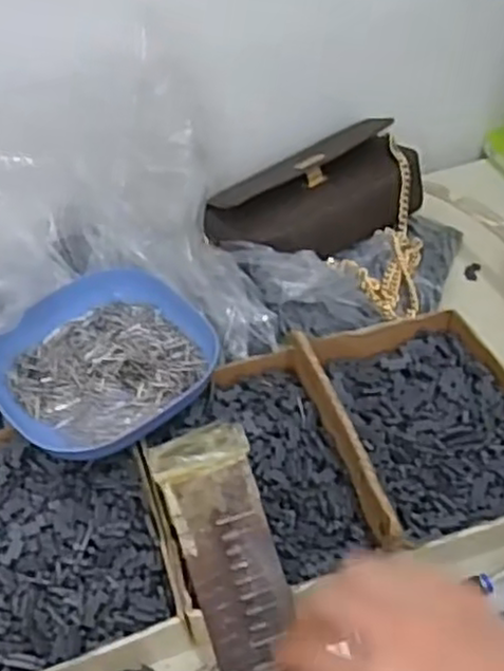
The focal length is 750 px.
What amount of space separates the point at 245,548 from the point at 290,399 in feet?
0.413

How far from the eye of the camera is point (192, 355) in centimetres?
50.7

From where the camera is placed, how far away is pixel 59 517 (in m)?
0.448

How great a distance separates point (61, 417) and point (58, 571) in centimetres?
10.2

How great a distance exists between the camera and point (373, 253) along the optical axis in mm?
595

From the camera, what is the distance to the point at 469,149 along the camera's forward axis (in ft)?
2.412

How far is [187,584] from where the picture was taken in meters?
0.405

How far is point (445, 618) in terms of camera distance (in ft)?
0.975

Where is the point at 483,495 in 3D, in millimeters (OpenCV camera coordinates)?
(142, 98, 459)

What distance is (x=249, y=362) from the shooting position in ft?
1.721

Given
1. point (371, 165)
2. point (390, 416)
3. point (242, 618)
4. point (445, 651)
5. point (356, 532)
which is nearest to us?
point (445, 651)

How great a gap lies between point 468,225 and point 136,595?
416mm

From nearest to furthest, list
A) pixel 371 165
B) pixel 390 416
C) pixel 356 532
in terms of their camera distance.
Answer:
pixel 356 532
pixel 390 416
pixel 371 165

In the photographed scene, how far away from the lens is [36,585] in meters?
0.423

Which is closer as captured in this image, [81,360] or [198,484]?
[198,484]

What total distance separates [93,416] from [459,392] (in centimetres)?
24.5

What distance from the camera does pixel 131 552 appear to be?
438 mm

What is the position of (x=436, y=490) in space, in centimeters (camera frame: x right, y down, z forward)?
(11.4, 9.6, 46.3)

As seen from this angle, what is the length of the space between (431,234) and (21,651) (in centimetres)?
42.3

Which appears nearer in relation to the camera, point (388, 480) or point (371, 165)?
point (388, 480)

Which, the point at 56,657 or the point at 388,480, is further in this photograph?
the point at 388,480

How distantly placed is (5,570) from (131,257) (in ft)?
0.799

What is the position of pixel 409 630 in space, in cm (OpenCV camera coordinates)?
(6.2, 11.7, 29.4)
